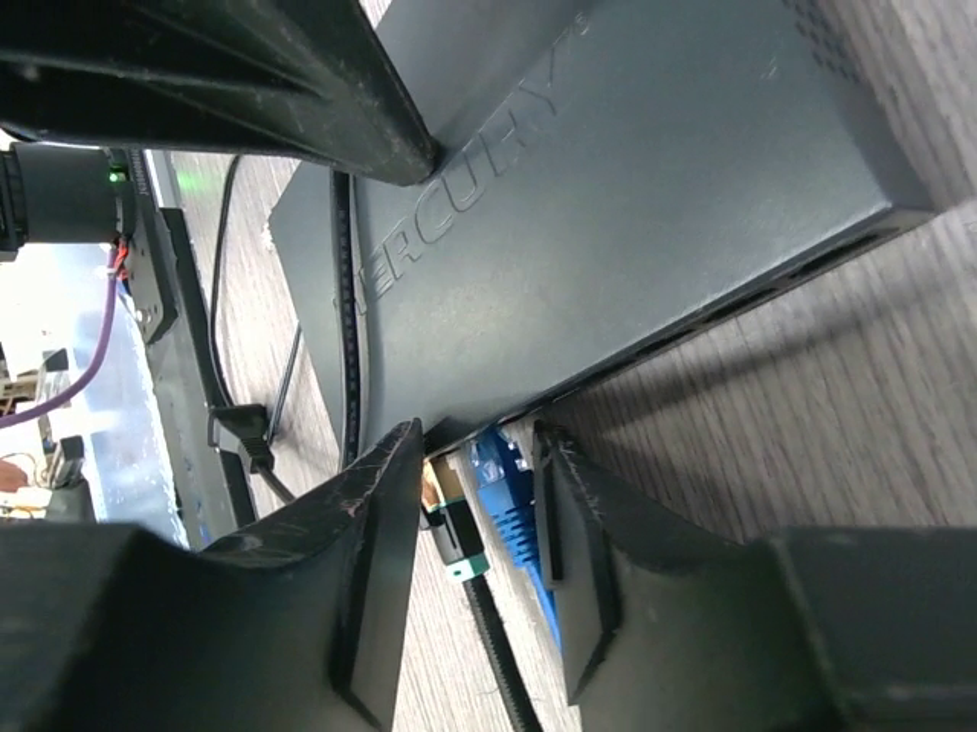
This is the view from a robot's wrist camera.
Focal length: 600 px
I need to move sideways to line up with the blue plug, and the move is 0.6 cm to the right.
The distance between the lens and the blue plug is 14.2 cm.
